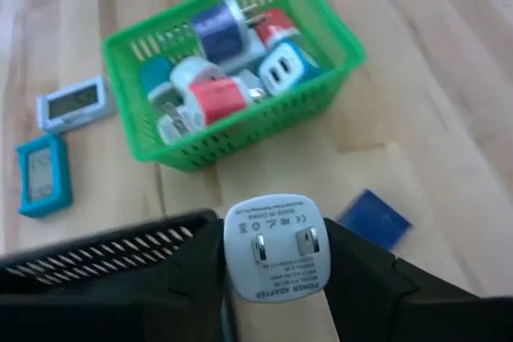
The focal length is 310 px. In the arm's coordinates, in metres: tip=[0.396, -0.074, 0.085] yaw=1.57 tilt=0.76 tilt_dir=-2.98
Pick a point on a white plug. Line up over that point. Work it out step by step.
White plug: pixel (276, 235)
Spot straight below the gripper: (274, 230)
Gap right in the image ~ 0.001 m
Gap up in the image ~ -0.006 m
Image right, in the arm's axes = (cos(yaw), sin(yaw)) = (cos(1.57), sin(1.57)) = (0.001, 1.000)
Image up, in the arm's axes = (-sin(yaw), cos(yaw)) = (-1.000, 0.001)
Move = gap right * image right + gap up * image up = 0.001 * (0.001, 1.000) + (-0.006) * (-1.000, 0.001) = (0.006, 0.001) m
Target = tip + move = (0.396, -0.074) + (0.006, 0.001) = (0.402, -0.073) m
Distance to move = sqrt(0.006**2 + 0.001**2) = 0.006 m
Lined up before the move (within 0.02 m)? 0.006 < 0.02, so yes
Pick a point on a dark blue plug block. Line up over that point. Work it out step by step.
Dark blue plug block: pixel (370, 219)
Spot straight below the gripper: (274, 230)
Gap right in the image ~ 0.051 m
Gap up in the image ~ 0.023 m
Image right, in the arm's axes = (cos(yaw), sin(yaw)) = (cos(1.57), sin(1.57)) = (0.001, 1.000)
Image up, in the arm's axes = (-sin(yaw), cos(yaw)) = (-1.000, 0.001)
Move = gap right * image right + gap up * image up = 0.051 * (0.001, 1.000) + 0.023 * (-1.000, 0.001) = (-0.023, 0.051) m
Target = tip + move = (0.396, -0.074) + (-0.023, 0.051) = (0.373, -0.023) m
Distance to move = sqrt((-0.023)**2 + 0.051**2) = 0.056 m
Lined up before the move (within 0.02 m)? 0.056 >= 0.02, so no
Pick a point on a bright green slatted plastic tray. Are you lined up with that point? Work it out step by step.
Bright green slatted plastic tray: pixel (160, 35)
Spot straight below the gripper: (274, 230)
Gap right in the image ~ -0.083 m
Gap up in the image ~ 0.163 m
Image right, in the arm's axes = (cos(yaw), sin(yaw)) = (cos(1.57), sin(1.57)) = (0.001, 1.000)
Image up, in the arm's axes = (-sin(yaw), cos(yaw)) = (-1.000, 0.001)
Move = gap right * image right + gap up * image up = -0.083 * (0.001, 1.000) + 0.163 * (-1.000, 0.001) = (-0.163, -0.083) m
Target = tip + move = (0.396, -0.074) + (-0.163, -0.083) = (0.233, -0.157) m
Distance to move = sqrt((-0.163)**2 + (-0.083)**2) = 0.183 m
Lined up (within 0.02 m)? 0.183 >= 0.02, so no
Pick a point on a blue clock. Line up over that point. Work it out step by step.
Blue clock: pixel (43, 157)
Spot straight below the gripper: (274, 230)
Gap right in the image ~ -0.187 m
Gap up in the image ~ 0.085 m
Image right, in the arm's axes = (cos(yaw), sin(yaw)) = (cos(1.57), sin(1.57)) = (0.001, 1.000)
Image up, in the arm's axes = (-sin(yaw), cos(yaw)) = (-1.000, 0.001)
Move = gap right * image right + gap up * image up = -0.187 * (0.001, 1.000) + 0.085 * (-1.000, 0.001) = (-0.085, -0.187) m
Target = tip + move = (0.396, -0.074) + (-0.085, -0.187) = (0.311, -0.261) m
Distance to move = sqrt((-0.085)**2 + (-0.187)**2) = 0.205 m
Lined up before the move (within 0.02 m)? 0.205 >= 0.02, so no
